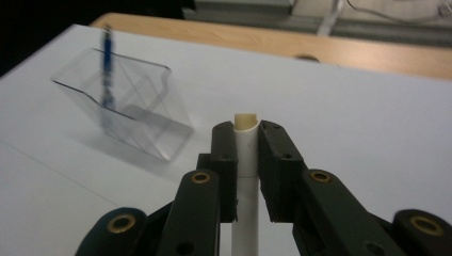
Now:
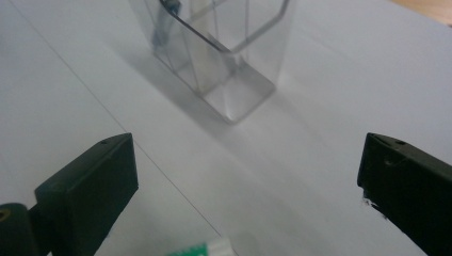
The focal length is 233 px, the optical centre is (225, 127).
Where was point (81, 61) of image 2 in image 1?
[51, 155]
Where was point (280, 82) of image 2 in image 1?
[197, 125]
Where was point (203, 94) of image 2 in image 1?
[145, 149]
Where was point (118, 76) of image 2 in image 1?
[82, 157]
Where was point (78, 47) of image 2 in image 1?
[46, 146]
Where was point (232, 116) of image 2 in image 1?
[168, 157]
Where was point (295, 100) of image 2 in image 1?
[209, 133]
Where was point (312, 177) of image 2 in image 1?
hidden
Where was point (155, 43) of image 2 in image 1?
[103, 126]
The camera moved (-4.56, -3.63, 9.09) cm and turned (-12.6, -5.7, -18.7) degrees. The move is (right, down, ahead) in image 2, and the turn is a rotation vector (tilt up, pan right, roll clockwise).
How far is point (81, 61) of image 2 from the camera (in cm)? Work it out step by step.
In image 1: (51, 155)
Lens distortion: small
Corrected for the turn = (51, 155) rotated by (12.6, 5.7, 18.7) degrees = (89, 53)
Disparity in x = 89 − 81 = 8 px, too small to triangulate
Depth by eye ≈ 24.6 cm
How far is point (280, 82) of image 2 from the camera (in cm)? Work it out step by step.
In image 1: (197, 125)
Lens distortion: small
Corrected for the turn = (197, 125) rotated by (12.6, 5.7, 18.7) degrees = (230, 68)
Disparity in x = 230 − 280 = -50 px
Pixels from centre = 230 − 225 = 5 px
Depth = (focal length × move right − pixels from centre × move ahead) / disparity = (233 × (-4.56) − 5 × 9.09) / (-50) = (-1062.48 − 45.45) / (-50) = -1107.93 / (-50) = 22.2 cm
